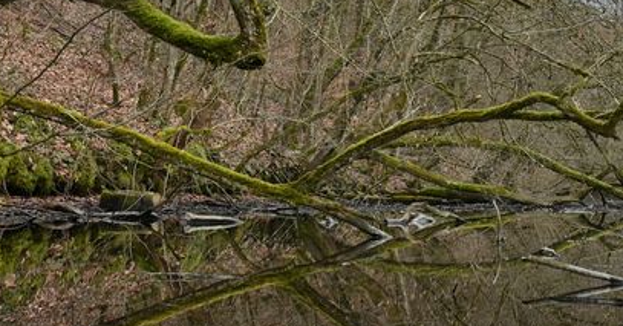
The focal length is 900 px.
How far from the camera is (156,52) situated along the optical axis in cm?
1195

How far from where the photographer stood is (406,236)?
9738mm

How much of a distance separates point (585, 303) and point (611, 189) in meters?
4.08

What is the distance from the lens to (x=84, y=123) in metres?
7.55

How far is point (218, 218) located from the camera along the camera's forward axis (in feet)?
32.8

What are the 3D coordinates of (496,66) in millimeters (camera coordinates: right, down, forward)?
(2731, -1421, 13050)

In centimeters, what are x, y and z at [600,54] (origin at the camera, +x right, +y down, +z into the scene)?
(342, -128, 1038)

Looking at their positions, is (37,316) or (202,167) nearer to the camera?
(37,316)

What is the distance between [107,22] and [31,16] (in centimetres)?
459

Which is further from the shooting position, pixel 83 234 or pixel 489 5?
pixel 489 5

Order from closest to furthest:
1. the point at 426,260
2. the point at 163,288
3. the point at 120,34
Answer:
the point at 163,288
the point at 426,260
the point at 120,34

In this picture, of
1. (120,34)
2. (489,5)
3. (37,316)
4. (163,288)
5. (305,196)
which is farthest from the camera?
(120,34)

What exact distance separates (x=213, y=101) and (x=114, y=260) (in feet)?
14.9

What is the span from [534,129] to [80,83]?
7202mm

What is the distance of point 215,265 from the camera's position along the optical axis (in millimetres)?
6909

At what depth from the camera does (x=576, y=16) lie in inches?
420

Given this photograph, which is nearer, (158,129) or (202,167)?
(202,167)

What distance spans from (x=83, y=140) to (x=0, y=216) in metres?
1.23

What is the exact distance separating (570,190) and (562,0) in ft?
17.2

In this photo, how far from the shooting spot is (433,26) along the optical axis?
1154 centimetres

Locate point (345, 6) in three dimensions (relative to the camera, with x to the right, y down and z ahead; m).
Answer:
(0.47, -2.13, 12.17)

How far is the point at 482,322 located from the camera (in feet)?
16.1

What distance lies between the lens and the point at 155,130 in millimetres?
11246
